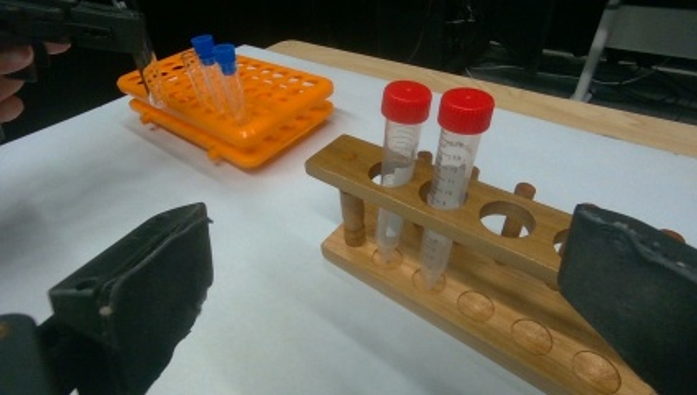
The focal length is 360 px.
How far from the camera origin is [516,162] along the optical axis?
31.5 centimetres

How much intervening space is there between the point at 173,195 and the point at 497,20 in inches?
79.91

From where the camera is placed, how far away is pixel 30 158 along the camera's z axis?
0.393 meters

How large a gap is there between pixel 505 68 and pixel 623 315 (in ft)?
6.855

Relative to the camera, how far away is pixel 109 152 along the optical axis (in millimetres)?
389

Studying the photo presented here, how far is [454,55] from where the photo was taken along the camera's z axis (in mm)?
1764

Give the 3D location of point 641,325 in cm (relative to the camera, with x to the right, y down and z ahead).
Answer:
(5.5, 2.4, 6.6)

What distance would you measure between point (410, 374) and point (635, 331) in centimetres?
14.4

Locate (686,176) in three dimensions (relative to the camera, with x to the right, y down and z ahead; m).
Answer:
(0.270, -0.016, 0.283)

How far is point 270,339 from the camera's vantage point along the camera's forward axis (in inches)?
8.40

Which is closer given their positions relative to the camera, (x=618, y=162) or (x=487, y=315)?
(x=487, y=315)

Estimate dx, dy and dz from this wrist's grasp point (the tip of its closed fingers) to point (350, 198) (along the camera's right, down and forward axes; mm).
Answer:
(-7, -6, 100)

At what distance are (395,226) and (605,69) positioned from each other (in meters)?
2.043

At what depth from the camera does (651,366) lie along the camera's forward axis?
65 millimetres

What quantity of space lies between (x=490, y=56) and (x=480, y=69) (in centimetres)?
18.3

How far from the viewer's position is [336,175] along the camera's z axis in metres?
0.187

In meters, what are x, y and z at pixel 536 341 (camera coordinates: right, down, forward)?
(0.097, 0.074, 0.183)

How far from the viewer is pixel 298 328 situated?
0.217m

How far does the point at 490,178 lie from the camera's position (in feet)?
0.992

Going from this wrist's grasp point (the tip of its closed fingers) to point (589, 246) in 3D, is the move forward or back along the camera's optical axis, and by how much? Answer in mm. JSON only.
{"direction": "back", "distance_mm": 37}

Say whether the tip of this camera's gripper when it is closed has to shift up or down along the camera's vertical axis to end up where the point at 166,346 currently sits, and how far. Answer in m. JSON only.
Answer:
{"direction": "down", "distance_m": 0.023}

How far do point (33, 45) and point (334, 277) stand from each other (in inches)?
9.90

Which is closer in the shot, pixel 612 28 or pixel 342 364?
pixel 342 364

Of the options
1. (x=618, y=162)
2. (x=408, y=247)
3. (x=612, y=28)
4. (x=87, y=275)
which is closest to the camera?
(x=87, y=275)

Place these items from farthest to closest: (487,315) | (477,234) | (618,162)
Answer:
(618,162) → (487,315) → (477,234)

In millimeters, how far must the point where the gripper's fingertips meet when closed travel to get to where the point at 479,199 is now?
73

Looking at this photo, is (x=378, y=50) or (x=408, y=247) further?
(x=378, y=50)
